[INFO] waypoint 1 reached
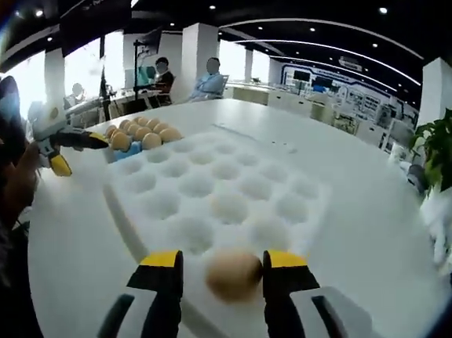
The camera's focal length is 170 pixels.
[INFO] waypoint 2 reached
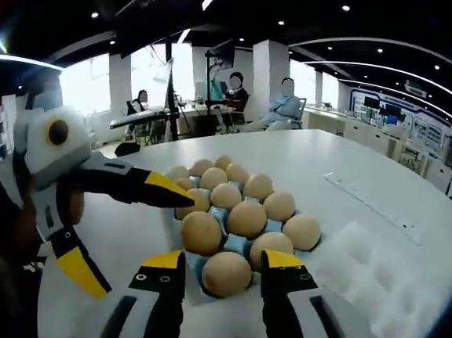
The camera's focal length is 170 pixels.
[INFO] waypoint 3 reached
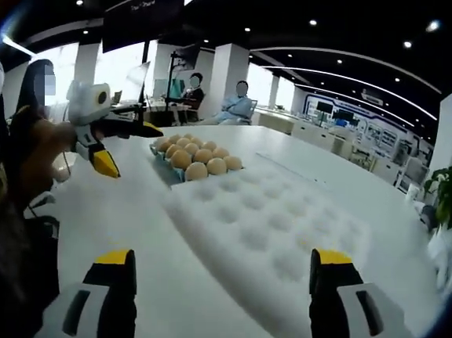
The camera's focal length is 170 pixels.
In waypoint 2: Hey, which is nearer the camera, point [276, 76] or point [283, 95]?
Point [283, 95]
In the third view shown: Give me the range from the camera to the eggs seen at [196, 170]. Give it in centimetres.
28.6cm
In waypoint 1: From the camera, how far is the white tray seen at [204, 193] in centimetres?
19.6cm
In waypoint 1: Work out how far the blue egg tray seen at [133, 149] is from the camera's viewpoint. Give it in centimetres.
29.3cm
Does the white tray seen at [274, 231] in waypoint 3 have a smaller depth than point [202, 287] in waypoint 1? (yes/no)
No
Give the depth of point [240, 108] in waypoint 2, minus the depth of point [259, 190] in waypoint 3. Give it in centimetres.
210.6cm
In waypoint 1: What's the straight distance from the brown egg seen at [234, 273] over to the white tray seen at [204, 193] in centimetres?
11.5cm
